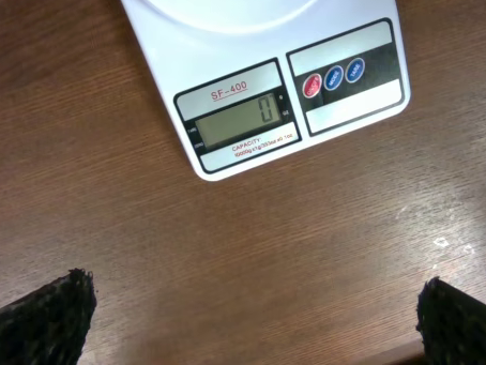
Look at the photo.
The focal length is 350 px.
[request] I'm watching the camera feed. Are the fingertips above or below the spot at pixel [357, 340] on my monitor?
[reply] Above.
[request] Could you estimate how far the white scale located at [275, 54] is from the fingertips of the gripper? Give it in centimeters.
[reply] ~15.6 cm.
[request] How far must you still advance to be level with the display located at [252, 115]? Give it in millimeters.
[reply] ~144 mm.
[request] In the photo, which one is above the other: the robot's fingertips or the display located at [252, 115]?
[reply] The display located at [252, 115].
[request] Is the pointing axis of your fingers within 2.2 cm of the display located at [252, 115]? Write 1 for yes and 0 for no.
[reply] 1
